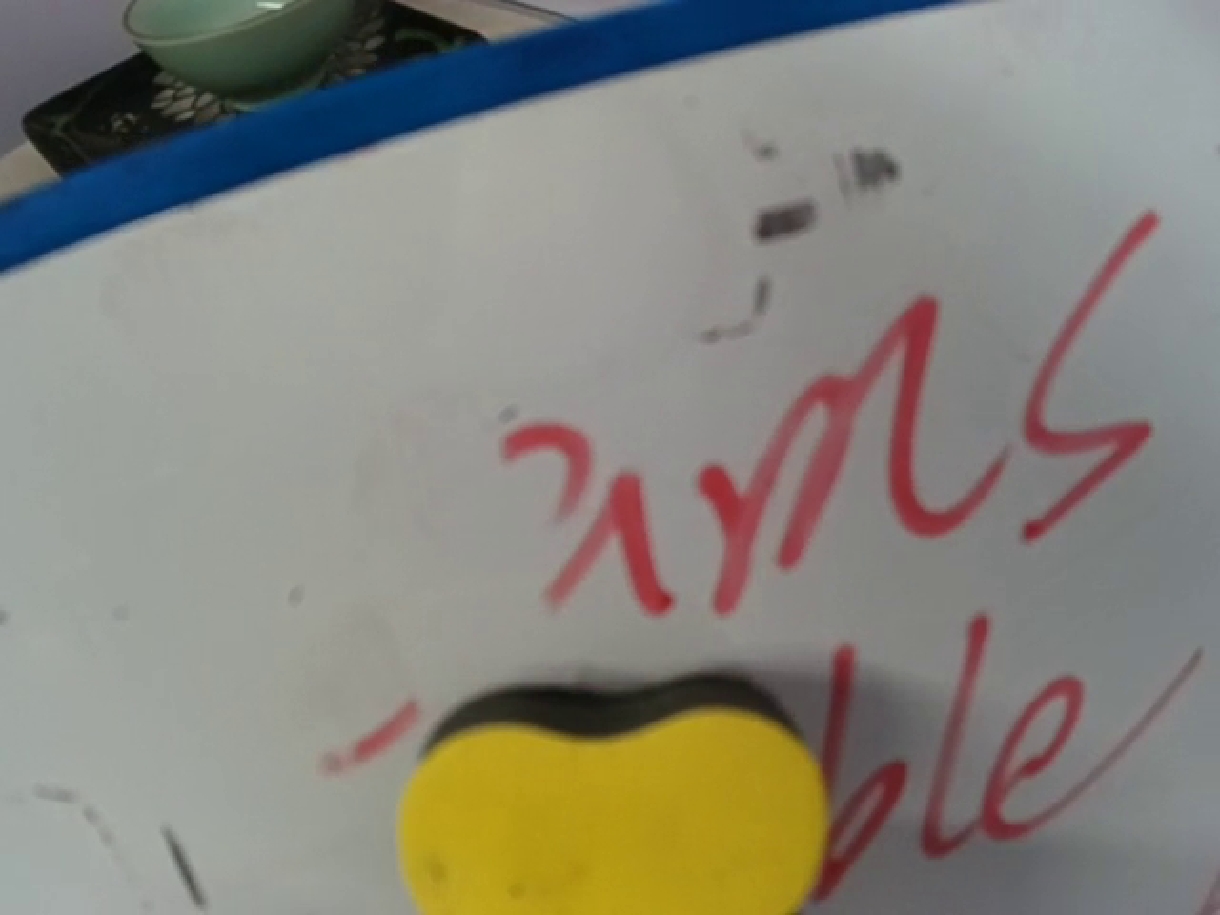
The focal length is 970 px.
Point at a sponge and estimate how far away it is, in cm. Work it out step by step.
Pixel: (614, 811)
Edges: (405, 795), (826, 795)
Size in pixels = 826 - 405 = 421 px
True size ≈ 3.5 cm
Distance from the camera = focal length × true size / size in pixels = 970 × 3.5 / 421 = 8.1 cm
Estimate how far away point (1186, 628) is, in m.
0.115
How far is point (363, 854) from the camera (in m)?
0.091
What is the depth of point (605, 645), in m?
0.093
